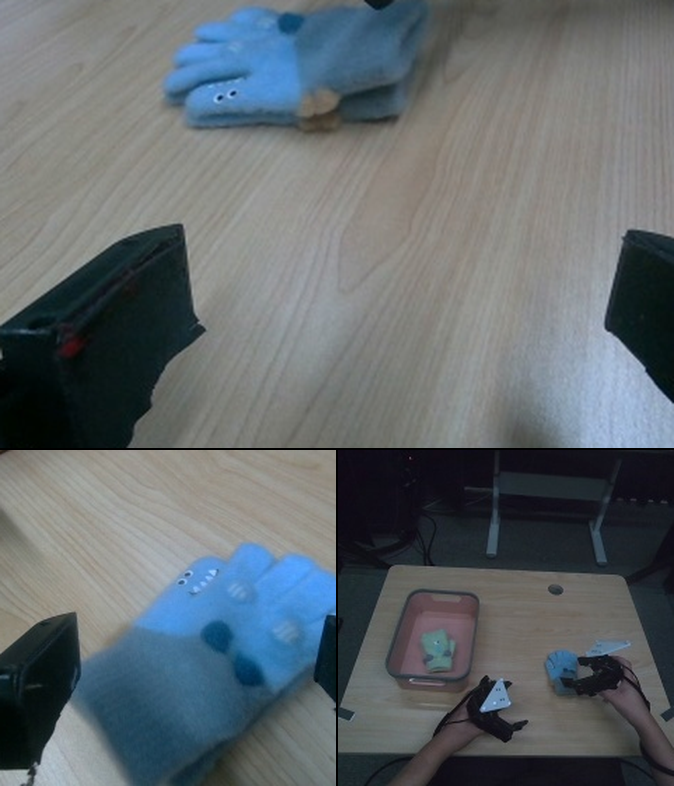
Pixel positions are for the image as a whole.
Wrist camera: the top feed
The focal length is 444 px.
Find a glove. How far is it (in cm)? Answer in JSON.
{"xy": [302, 69], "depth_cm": 20.5}
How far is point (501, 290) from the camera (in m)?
0.140
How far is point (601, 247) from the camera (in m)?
0.147
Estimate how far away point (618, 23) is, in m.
0.242
